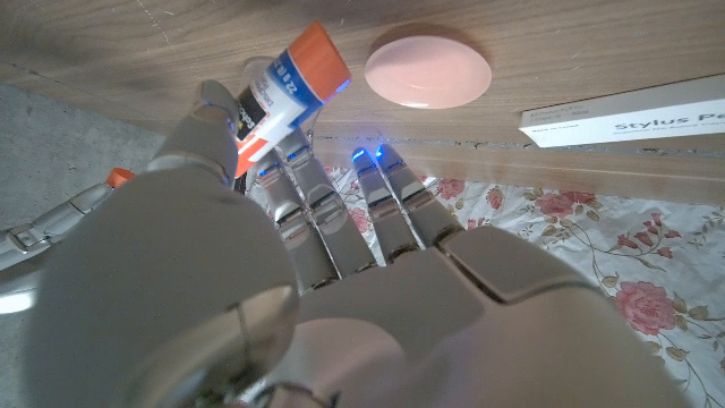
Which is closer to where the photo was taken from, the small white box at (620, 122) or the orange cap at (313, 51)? the orange cap
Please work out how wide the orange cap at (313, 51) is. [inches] 0.7 inches
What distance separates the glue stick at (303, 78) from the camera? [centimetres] 11.2 centimetres
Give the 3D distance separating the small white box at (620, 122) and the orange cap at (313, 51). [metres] 0.246 metres
